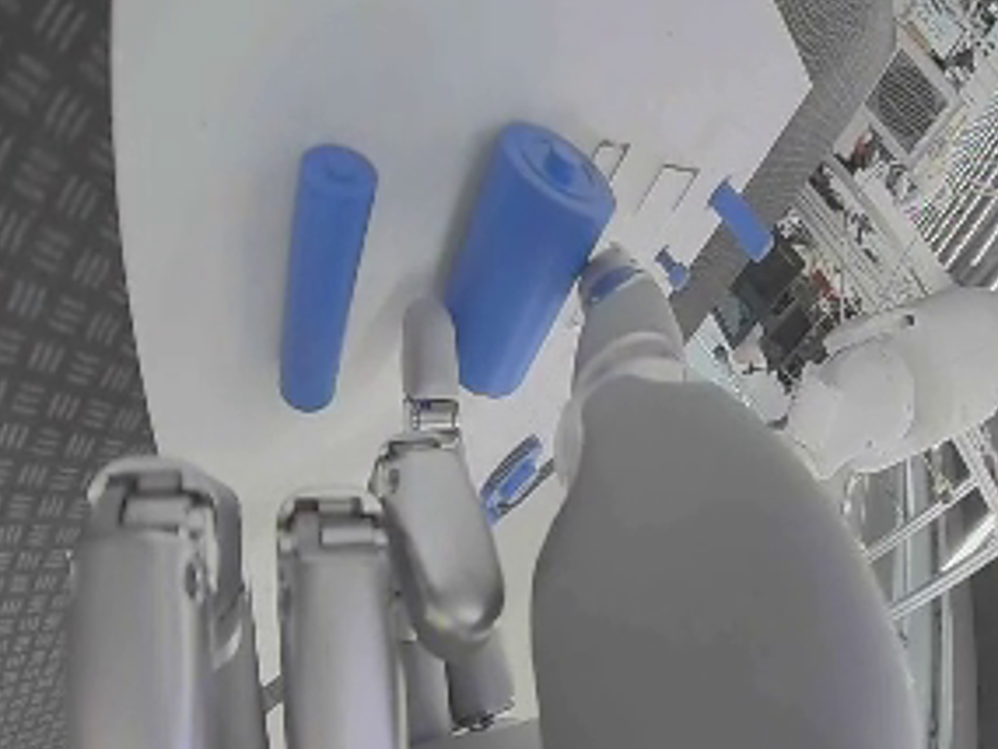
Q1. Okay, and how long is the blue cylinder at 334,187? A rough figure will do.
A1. 0.05 metres

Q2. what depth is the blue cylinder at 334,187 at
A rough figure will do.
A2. 0.07 metres

